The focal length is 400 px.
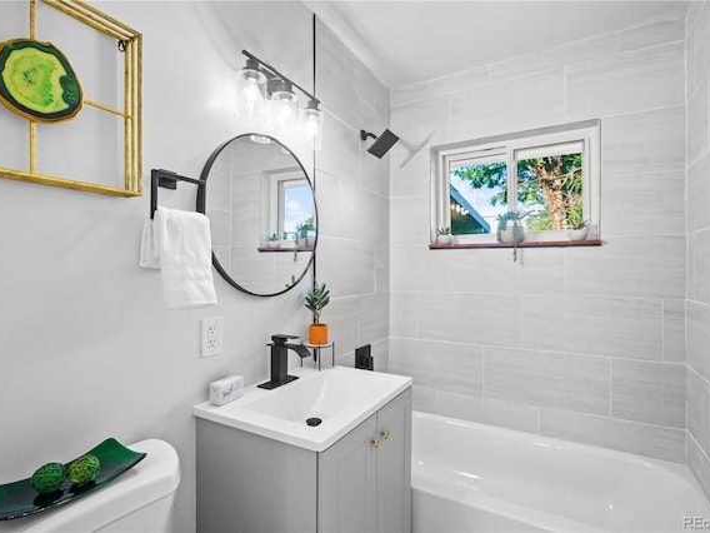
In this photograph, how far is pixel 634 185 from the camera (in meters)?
1.97

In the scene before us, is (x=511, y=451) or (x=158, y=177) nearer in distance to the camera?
(x=158, y=177)

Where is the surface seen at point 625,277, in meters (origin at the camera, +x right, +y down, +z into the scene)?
(1.39, 0.05, 1.99)

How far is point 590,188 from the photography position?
7.09ft

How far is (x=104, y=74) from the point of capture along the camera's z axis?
1066 mm

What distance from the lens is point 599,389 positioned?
206 cm

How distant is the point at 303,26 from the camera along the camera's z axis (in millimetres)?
1842

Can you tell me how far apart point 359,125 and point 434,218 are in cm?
75

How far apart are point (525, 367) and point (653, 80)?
1613 mm

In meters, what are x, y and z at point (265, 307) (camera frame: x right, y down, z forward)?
(-0.36, 0.16, 1.60)

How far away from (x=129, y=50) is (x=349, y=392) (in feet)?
4.58

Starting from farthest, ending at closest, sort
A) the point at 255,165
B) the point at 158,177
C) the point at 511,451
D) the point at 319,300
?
the point at 511,451, the point at 319,300, the point at 255,165, the point at 158,177

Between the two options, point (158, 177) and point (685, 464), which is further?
point (685, 464)

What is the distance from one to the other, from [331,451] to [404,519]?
0.78m

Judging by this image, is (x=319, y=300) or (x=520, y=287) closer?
(x=319, y=300)

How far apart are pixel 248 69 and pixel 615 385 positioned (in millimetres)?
2272

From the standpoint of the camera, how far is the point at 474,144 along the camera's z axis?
2437 millimetres

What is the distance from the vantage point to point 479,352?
2.36 m

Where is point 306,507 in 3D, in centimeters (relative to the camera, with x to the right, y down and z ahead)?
(-13, 66, 109)

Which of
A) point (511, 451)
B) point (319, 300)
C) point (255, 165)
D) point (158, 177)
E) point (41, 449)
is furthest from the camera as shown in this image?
point (511, 451)

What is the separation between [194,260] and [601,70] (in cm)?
223

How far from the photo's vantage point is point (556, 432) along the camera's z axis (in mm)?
2167

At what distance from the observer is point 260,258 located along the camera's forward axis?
5.12 ft
